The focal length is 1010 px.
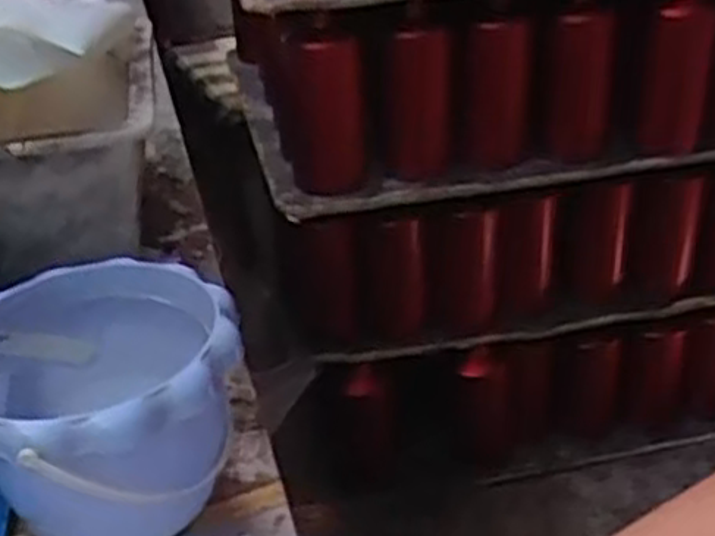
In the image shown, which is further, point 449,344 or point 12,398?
point 449,344

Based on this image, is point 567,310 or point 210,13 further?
point 210,13

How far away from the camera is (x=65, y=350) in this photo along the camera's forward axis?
1.857ft

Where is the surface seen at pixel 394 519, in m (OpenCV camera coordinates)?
(0.050, 0.340, 1.360)

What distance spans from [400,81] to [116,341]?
26.04 inches

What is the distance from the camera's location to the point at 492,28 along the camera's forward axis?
1106 mm

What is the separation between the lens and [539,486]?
1402 millimetres

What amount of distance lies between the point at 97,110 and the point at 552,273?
30.43 inches

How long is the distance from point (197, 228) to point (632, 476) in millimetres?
832

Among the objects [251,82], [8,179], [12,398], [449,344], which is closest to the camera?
[12,398]

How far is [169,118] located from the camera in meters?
1.050

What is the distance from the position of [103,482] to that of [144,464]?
0.066ft

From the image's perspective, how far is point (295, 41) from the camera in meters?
1.028

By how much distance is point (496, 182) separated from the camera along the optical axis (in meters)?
1.130

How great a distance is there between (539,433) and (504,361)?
0.164 meters

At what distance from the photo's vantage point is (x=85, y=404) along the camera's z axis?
0.568 meters

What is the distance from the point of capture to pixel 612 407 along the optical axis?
1432 mm

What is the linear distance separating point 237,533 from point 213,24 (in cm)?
249.9

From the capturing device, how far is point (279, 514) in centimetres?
55.2

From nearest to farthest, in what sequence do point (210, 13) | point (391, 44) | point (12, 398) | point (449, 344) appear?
point (12, 398) < point (391, 44) < point (449, 344) < point (210, 13)

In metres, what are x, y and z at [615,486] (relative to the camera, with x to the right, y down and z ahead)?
(0.361, 0.306, 1.408)

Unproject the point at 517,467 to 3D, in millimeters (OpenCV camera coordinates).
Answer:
(226, 281, 1419)

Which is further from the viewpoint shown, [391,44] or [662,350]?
[662,350]
